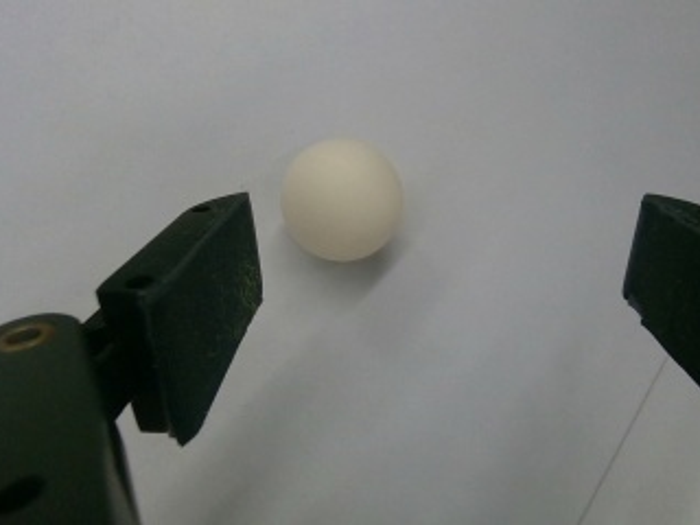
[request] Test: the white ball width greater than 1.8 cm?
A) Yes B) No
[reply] A
